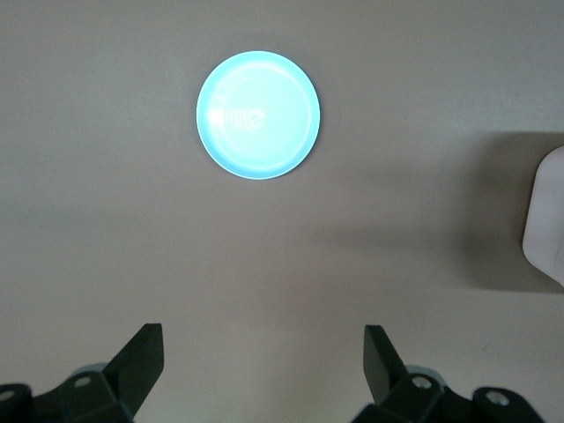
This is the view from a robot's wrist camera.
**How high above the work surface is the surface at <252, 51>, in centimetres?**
1.8

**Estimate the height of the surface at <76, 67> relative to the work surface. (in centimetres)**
0.0

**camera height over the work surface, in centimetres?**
54.4

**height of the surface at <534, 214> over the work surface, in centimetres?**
2.9

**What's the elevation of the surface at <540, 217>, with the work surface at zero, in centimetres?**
4.6

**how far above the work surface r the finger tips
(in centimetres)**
39.8

